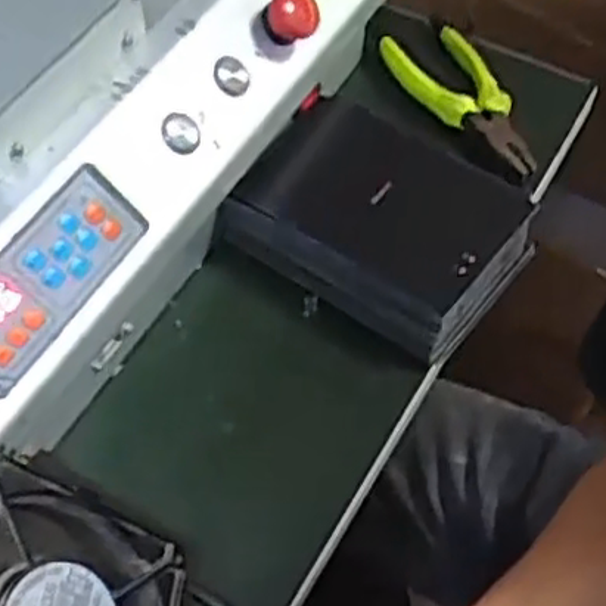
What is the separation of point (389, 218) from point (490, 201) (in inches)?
2.56

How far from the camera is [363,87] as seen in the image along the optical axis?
0.627 m

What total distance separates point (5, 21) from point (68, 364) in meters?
0.331

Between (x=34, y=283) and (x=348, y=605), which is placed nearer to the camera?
(x=34, y=283)

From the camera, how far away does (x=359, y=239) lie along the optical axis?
53.6 cm

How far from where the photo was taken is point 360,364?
21.20 inches

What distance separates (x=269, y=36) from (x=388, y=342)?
0.182 m

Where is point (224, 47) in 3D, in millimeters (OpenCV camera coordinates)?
(-41, -135, 521)

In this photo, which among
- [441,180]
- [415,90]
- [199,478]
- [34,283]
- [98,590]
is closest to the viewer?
[98,590]

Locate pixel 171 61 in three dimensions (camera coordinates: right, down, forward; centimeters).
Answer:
(-6.7, -12.4, 50.6)

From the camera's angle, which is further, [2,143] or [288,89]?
[288,89]

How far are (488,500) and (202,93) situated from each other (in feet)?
1.024

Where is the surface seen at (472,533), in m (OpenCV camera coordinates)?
(0.115, 0.156, 0.633)

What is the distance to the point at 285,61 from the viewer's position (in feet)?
1.766

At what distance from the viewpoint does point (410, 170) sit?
56.3cm

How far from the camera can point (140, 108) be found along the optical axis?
49.5cm

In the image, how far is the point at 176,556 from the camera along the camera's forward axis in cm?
44.0

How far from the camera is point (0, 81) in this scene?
0.734 meters

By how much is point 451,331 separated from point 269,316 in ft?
0.353

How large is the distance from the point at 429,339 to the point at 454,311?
0.020 m

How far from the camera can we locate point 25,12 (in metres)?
0.670

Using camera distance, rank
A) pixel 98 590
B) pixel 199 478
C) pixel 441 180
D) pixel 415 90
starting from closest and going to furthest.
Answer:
pixel 98 590 < pixel 199 478 < pixel 441 180 < pixel 415 90

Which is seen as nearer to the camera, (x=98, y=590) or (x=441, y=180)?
(x=98, y=590)
